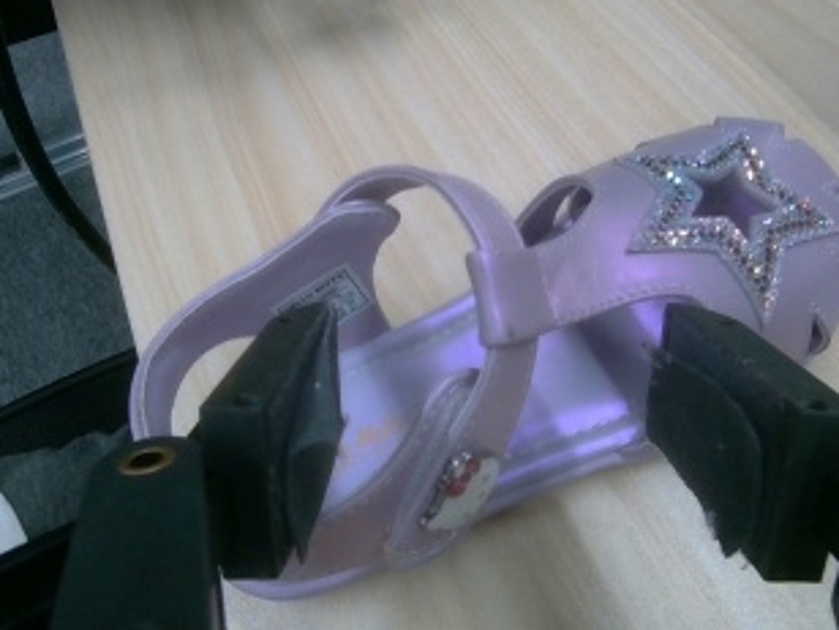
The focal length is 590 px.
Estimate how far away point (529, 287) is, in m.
0.10
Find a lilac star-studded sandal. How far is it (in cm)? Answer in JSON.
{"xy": [494, 391], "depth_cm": 9.7}
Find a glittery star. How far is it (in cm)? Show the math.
Pixel: (731, 214)
Edge pixels: (637, 153), (781, 265)
Span in pixels = sqrt((781 - 637)^2 + (265 - 153)^2) = 182 px
Actual span ≈ 3.9 cm
Distance from the camera = focal length * actual span / span in pixels = 590 * 3.9 / 182 = 12.6 cm
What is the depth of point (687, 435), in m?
0.09
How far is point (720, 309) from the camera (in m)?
0.12
